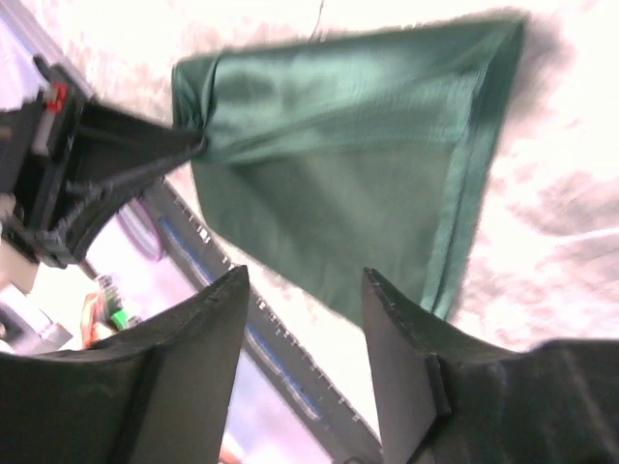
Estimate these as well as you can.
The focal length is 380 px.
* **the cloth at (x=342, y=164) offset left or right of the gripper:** Right 0.020 m.
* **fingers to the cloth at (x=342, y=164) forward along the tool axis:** 0.095 m.
